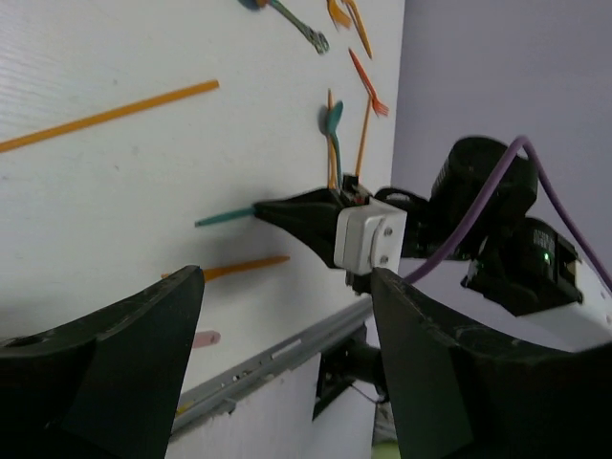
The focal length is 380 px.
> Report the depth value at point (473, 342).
around 0.075 meters
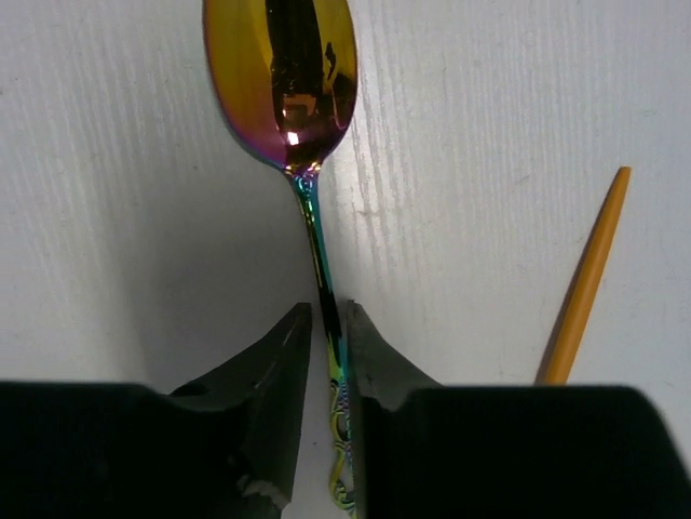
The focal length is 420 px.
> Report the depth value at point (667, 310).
around 0.170 meters
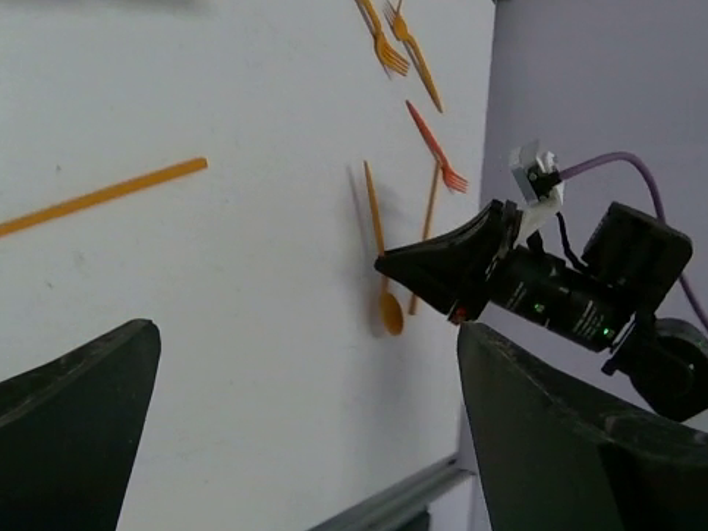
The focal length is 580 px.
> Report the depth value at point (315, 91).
around 0.457 meters
